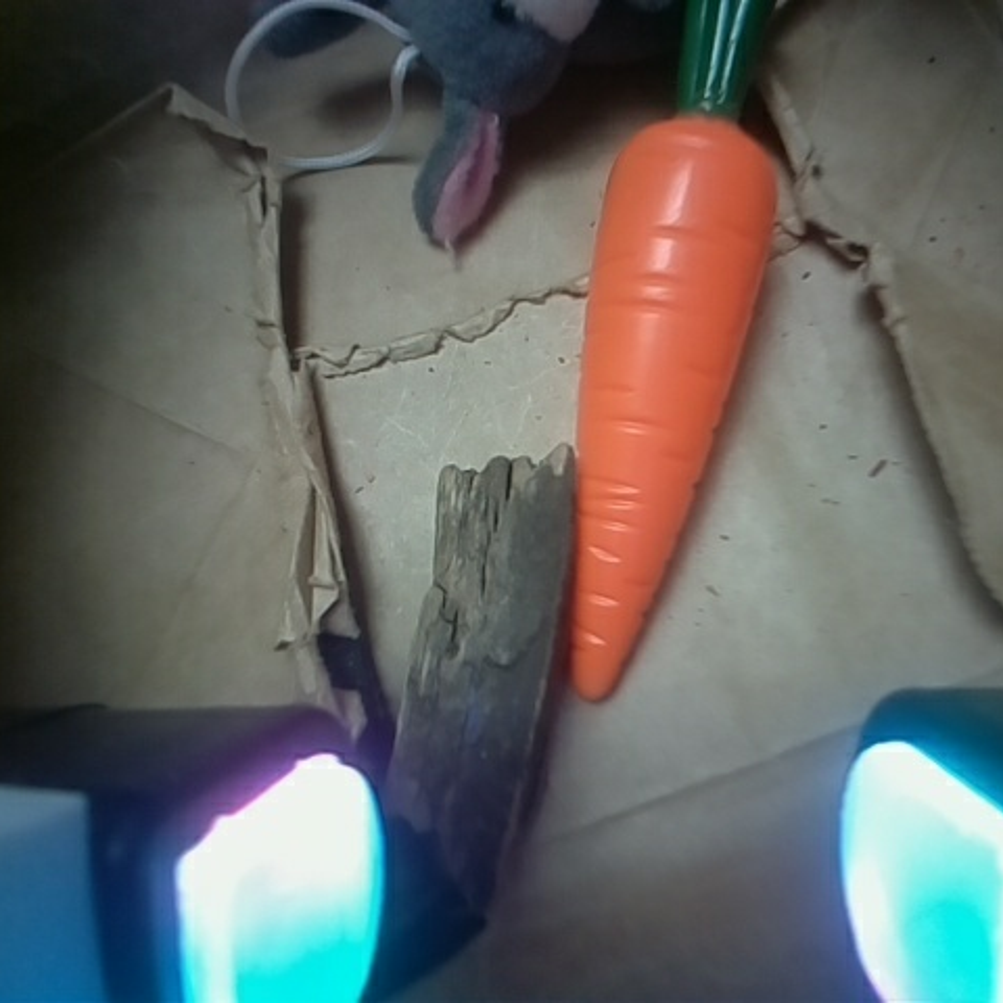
Measured along its longest side, the wood chip near 487,661 is about 0.066 metres.
The estimated depth of the wood chip near 487,661 from the camera is 0.108 metres.
